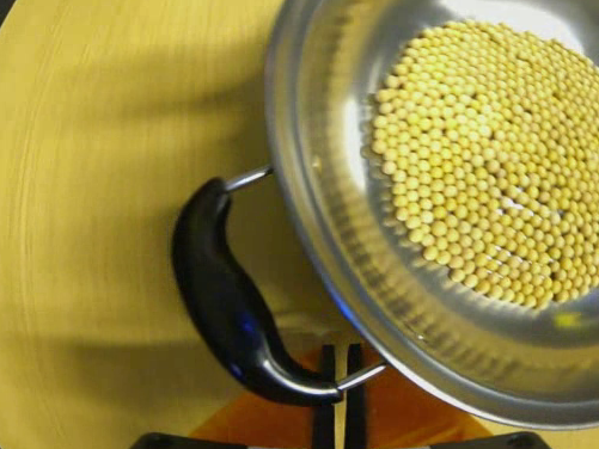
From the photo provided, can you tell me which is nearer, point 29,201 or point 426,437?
point 426,437

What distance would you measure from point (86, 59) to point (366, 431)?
258 millimetres

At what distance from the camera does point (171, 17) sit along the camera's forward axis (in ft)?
0.669

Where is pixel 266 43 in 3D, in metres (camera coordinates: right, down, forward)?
(-0.022, -0.116, 0.199)

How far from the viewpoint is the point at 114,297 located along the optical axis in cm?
17.3

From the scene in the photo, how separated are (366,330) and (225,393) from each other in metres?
0.107

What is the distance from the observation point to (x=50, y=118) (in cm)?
19.1

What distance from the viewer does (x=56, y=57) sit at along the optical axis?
199 millimetres

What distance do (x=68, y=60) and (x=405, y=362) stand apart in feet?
0.857

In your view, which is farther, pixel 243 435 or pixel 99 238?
pixel 99 238

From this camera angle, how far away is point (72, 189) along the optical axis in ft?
0.600

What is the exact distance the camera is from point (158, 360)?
0.549ft

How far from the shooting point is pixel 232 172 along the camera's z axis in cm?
18.4

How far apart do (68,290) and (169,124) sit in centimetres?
11.3

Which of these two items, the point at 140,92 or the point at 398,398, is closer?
the point at 398,398

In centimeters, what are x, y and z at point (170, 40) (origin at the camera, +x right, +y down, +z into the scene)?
(-8.2, -12.2, 20.0)

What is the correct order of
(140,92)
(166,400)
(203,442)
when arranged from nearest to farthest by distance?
(203,442), (166,400), (140,92)

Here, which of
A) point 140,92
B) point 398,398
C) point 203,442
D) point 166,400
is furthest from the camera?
point 140,92

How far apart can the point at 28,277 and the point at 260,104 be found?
0.559 ft

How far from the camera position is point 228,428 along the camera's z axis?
0.092 metres

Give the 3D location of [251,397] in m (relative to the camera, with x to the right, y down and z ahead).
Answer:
(-0.016, 0.062, 0.110)

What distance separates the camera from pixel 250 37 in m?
0.200

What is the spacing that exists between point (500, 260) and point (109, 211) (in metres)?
0.190
